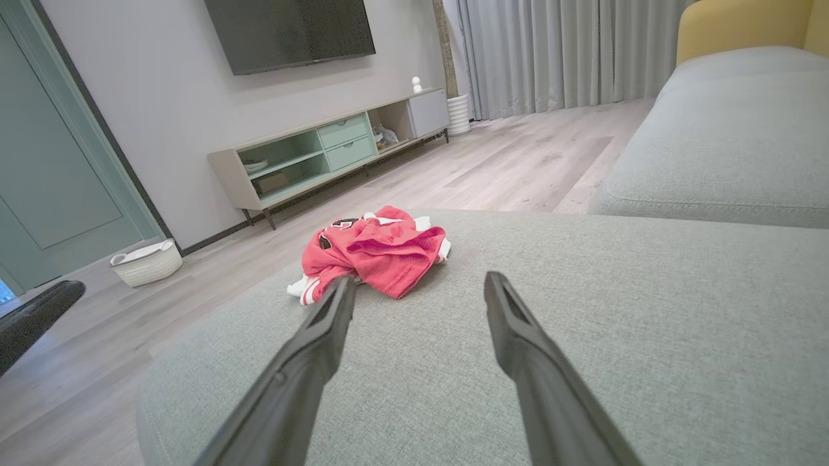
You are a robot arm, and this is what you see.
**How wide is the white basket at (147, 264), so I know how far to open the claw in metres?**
Roughly 0.198 m.

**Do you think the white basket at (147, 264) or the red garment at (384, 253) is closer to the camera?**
The red garment, it seems.

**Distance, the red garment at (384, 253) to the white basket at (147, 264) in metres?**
Just about 1.893 m.

